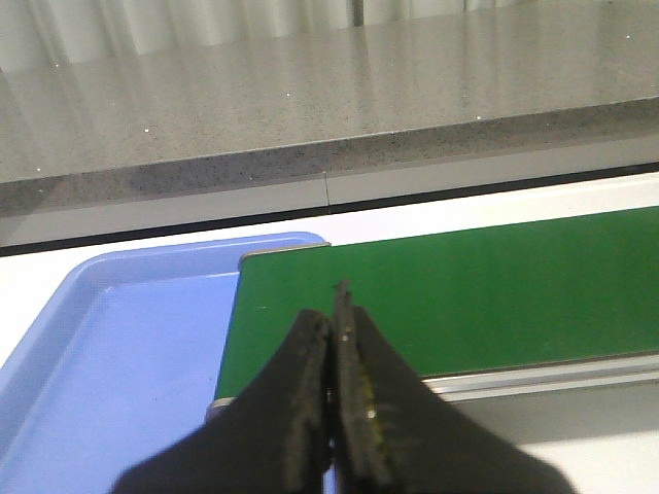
[INFO] the spot at (432, 452) depth from viewpoint (cm): 7
[INFO] the spot at (336, 24) observed depth (cm): 109
[INFO] the spot at (27, 293) ↔ the spot at (38, 340) distance (cm): 14
[INFO] sensor-to-spot at (133, 420) distance (cm): 38
[INFO] which nearer the spot at (435, 170) or the spot at (354, 454): spot at (354, 454)
[INFO] closest to lens, the spot at (38, 340) or the spot at (27, 293): spot at (38, 340)
